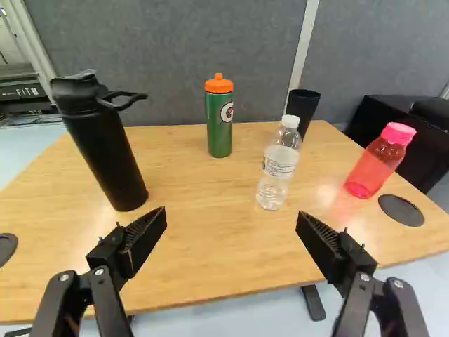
In the real world, how wide is the green bottle located at (219, 88)?
=> 2.7 inches.
I'd like the distance from the camera to the pink bottle located at (384, 154).
=> 13.3 inches.
Let me know the length of the green bottle located at (219, 88).
=> 8.8 inches.
which of the green bottle located at (219, 88) and the black bottle located at (91, 119) does the camera see from farther away
=> The green bottle.
